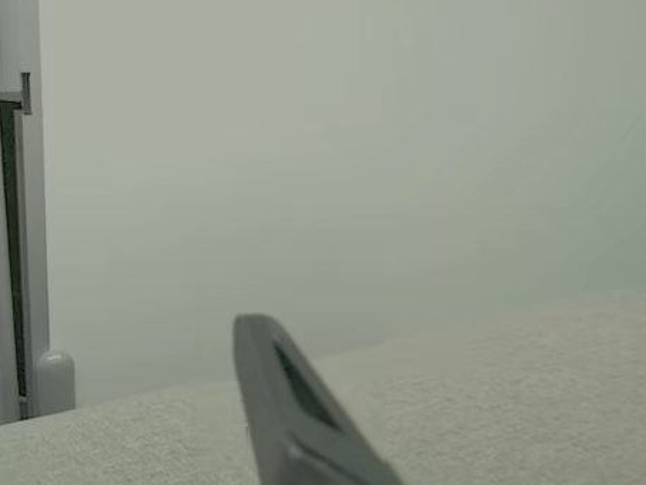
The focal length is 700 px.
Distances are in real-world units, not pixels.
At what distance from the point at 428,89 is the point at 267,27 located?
0.715ft

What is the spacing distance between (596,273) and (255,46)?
0.654 m

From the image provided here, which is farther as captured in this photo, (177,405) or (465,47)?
(465,47)

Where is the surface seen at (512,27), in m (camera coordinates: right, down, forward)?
(0.200, -0.236, 0.869)

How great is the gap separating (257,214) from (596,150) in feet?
1.637

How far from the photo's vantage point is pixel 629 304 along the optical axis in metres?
0.582

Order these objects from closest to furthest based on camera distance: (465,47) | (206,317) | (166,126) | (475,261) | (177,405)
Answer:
1. (177,405)
2. (166,126)
3. (206,317)
4. (465,47)
5. (475,261)

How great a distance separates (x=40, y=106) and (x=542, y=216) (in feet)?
2.214

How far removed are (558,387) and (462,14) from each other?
0.507 meters

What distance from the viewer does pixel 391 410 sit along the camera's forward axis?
1.217ft

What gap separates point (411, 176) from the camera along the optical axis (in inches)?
33.43

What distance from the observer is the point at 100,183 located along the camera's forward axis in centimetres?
62.5

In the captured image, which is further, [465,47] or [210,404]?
[465,47]

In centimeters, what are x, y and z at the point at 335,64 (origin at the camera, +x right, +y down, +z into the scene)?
(1.0, -17.8, 74.2)

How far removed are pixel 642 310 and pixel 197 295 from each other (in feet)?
1.249

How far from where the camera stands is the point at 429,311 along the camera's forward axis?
937 millimetres

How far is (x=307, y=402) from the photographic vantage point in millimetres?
92

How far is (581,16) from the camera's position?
926 mm

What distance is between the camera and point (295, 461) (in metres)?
0.082

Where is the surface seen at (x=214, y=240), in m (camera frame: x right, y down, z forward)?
(-0.109, -0.003, 0.718)

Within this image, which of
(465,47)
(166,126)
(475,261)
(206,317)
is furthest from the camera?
(475,261)

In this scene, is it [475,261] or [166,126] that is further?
[475,261]

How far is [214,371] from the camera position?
0.766 meters
